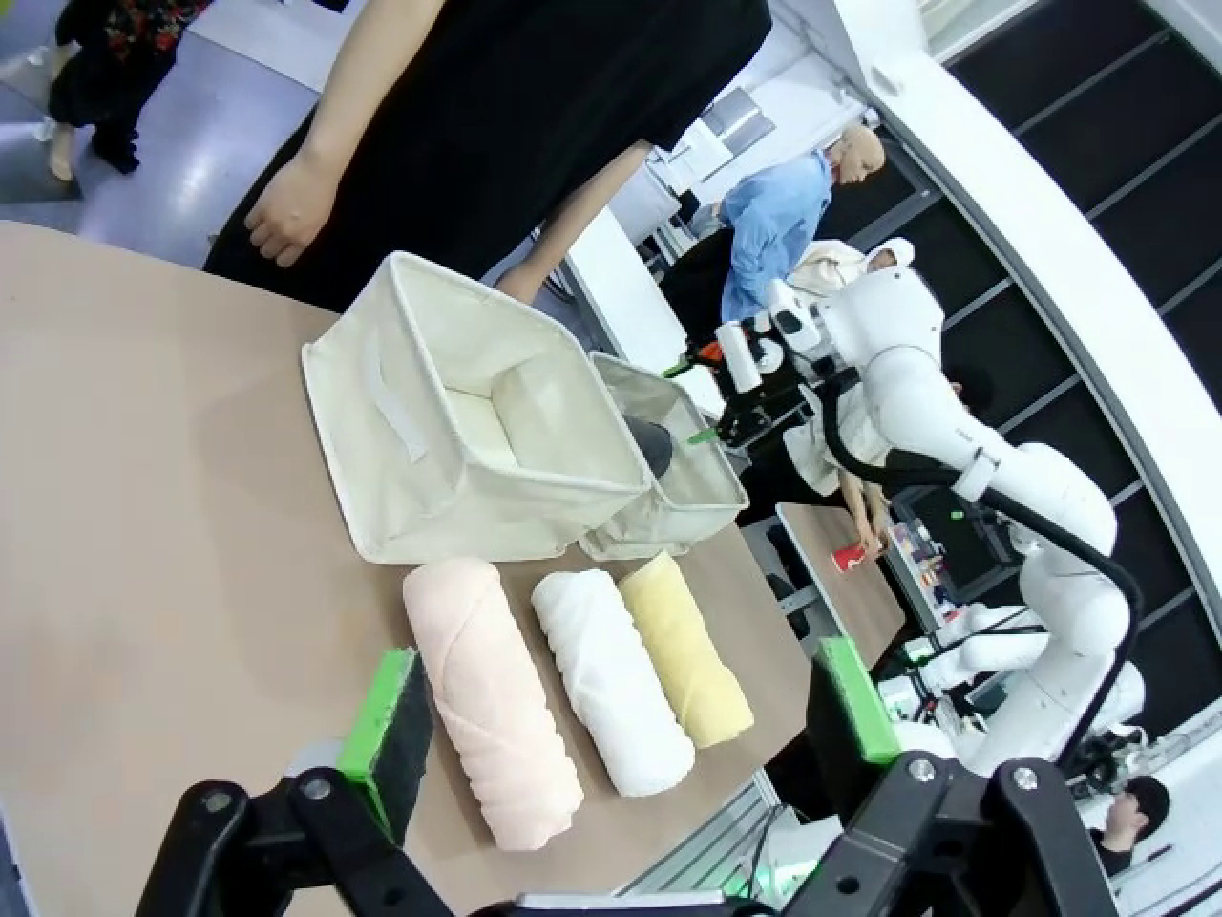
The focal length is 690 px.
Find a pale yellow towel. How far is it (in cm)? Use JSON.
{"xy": [701, 688], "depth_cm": 69.8}
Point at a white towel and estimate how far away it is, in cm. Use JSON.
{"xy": [613, 686], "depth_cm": 57.5}
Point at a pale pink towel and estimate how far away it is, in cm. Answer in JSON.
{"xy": [485, 682], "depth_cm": 45.6}
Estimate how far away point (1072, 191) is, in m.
3.254
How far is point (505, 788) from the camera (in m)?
0.429
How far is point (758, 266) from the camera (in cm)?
194.4
